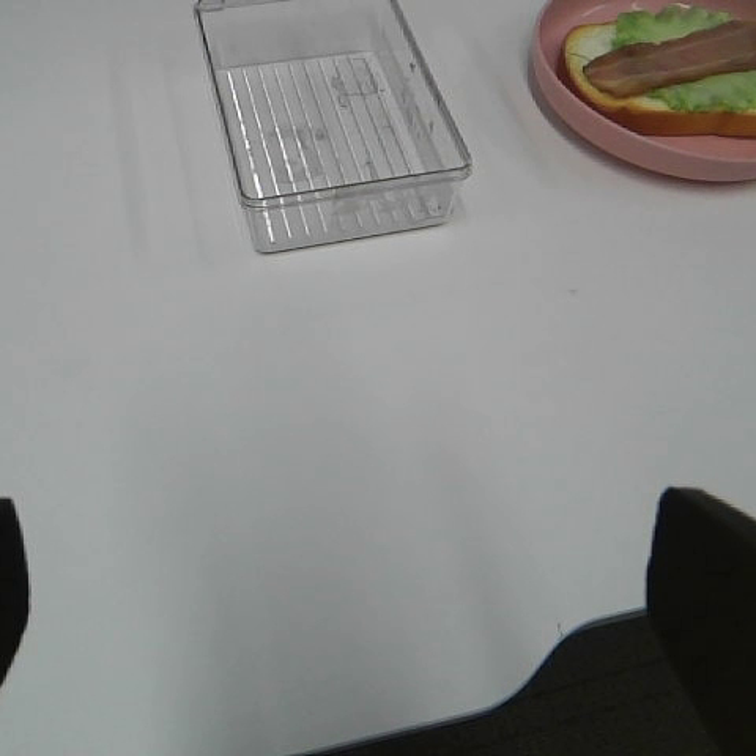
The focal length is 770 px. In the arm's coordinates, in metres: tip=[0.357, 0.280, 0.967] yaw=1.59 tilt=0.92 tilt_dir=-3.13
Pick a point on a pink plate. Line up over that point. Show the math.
Pink plate: pixel (655, 155)
Going straight down, the gripper lands at: (319, 723)
Gap right in the image: about 0.206 m
Gap up in the image: about 0.320 m
Image right, in the arm's axes = (cos(yaw), sin(yaw)) = (cos(1.59), sin(1.59)) = (-0.019, 1.000)
Image up, in the arm's axes = (-sin(yaw), cos(yaw)) = (-1.000, -0.019)
Move = gap right * image right + gap up * image up = 0.206 * (-0.019, 1.000) + 0.320 * (-1.000, -0.019) = (-0.324, 0.200) m
Target = tip + move = (0.357, 0.280) + (-0.324, 0.200) = (0.033, 0.480) m
Length of the move = sqrt((-0.324)^2 + 0.200^2) = 0.381 m
Lined up before the move (within 0.02 m)? 0.381 >= 0.02, so no
